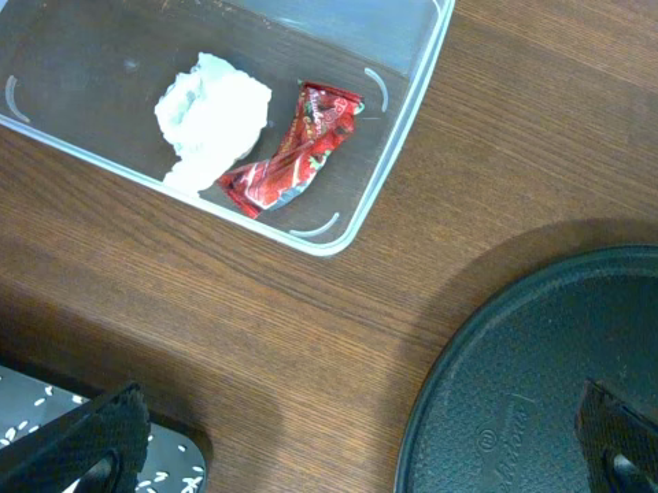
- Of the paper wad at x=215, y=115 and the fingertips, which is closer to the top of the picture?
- The paper wad at x=215, y=115
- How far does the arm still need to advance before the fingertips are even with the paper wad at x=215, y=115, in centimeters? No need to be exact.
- Approximately 24 cm
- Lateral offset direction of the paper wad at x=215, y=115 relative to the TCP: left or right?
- Left
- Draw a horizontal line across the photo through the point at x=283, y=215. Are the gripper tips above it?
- No
